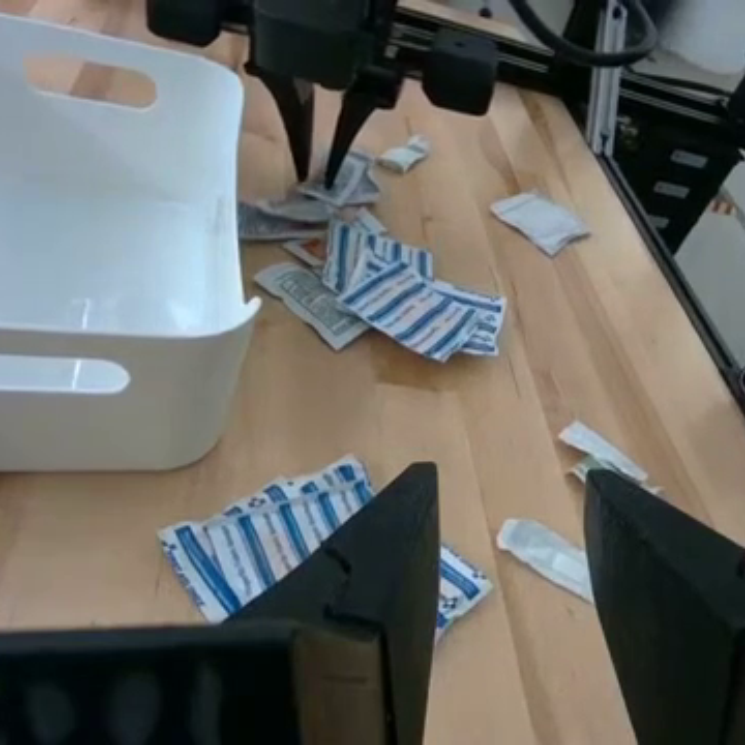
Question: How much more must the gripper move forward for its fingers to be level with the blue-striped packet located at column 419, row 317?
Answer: 24.7 centimeters along the approach axis.

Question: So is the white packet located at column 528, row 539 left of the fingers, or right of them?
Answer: Right, I think.

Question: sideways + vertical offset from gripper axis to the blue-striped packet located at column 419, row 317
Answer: The gripper should go 3.2 centimeters left and 3.5 centimeters down.

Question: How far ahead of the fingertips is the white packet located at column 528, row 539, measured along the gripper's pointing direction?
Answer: Something like 15.3 centimeters.

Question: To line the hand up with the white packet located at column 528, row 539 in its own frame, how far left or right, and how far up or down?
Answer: Aligning the claw with the white packet located at column 528, row 539 in the gripper frame takes 2.0 centimeters right and 10.9 centimeters down.

